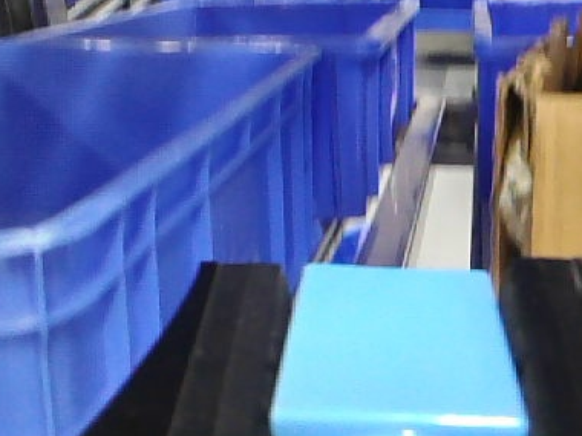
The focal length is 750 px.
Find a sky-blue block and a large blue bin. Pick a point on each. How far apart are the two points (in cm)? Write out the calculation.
Sky-blue block: pixel (397, 403), depth ≈ 8.5 cm
Large blue bin: pixel (74, 187), depth ≈ 68.7 cm
Offset across the image ≈ 29.1 cm
Depth offset = 68.7 - 8.5 = 60.2 cm
Total distance = √(offset across the image² + depth offset²) = √(29.1² + 60.2²) = 66.9 cm
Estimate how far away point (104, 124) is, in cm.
66.7
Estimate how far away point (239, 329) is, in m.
0.093
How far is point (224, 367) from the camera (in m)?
0.086
